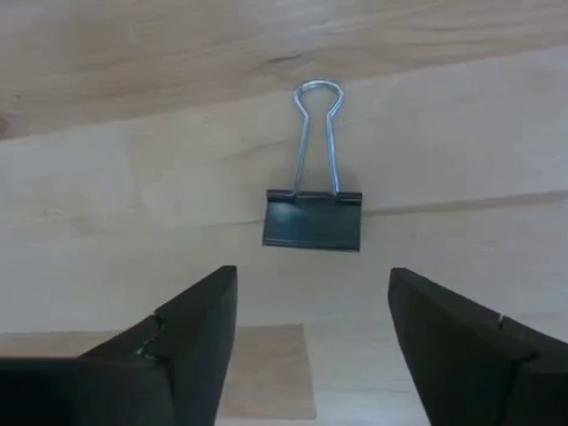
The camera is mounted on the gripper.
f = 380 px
Prompt: Judging from the image, how far is the small black binder clip at 311,219 from pixel 539,37? I need it in m. Tell me briefly.
Response: ~0.086 meters

Prompt: Where along the depth axis is pixel 65,353, counting from the camera? I need it in m. Tell me briefly.
Response: Around 0.177 meters.

Prompt: Work out how far the small black binder clip at 311,219 is from the camera's viewpoint. I need it in m. Tell me briefly.
Response: 0.132 meters or so.

